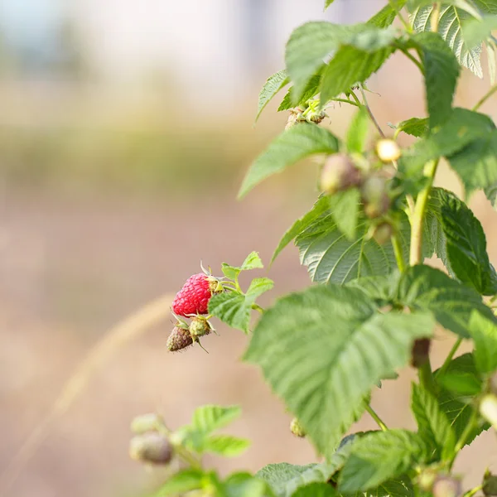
The breadth of the unripe green raspberry at [151, 448] is about 1 centimetre.
The physical width of the green leaf at [330, 354] comes out to 6 centimetres.
Seen from the camera, the thin stem at [420, 218] lies at a depth of 46 centimetres.
